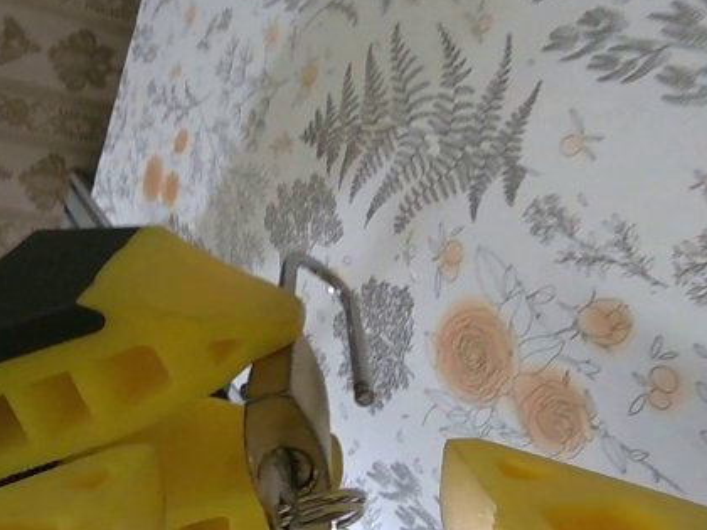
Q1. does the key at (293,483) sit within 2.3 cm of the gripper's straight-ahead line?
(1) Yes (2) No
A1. (1)

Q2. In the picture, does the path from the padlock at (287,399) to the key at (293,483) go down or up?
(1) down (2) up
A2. (1)

